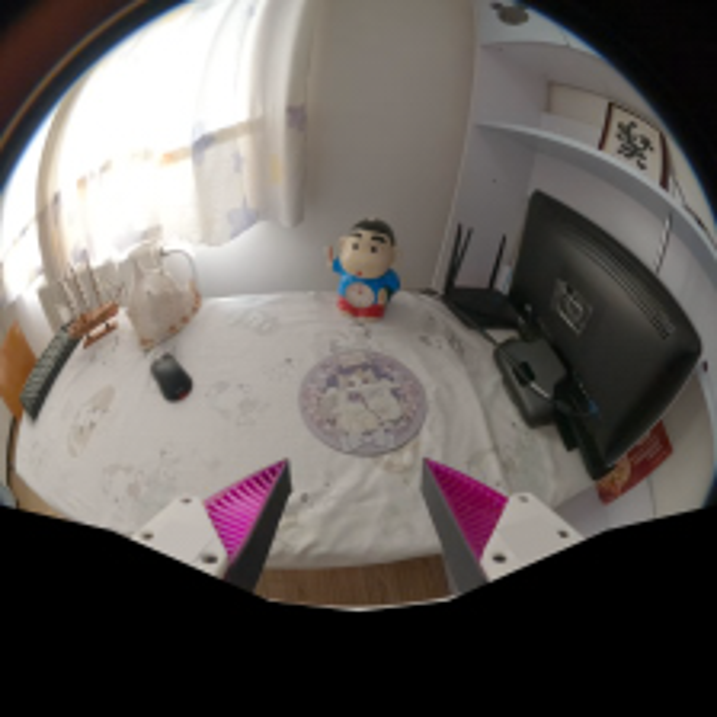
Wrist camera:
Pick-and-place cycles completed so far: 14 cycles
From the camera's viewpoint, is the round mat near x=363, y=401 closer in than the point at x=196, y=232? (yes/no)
yes
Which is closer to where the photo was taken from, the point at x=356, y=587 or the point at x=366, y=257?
point at x=366, y=257
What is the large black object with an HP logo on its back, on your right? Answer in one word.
Monitor
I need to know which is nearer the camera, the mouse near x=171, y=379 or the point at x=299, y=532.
point at x=299, y=532
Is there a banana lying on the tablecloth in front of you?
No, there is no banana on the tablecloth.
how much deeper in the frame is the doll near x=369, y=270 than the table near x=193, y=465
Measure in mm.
176
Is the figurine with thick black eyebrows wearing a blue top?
Yes, it is.
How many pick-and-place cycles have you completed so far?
14 cycles
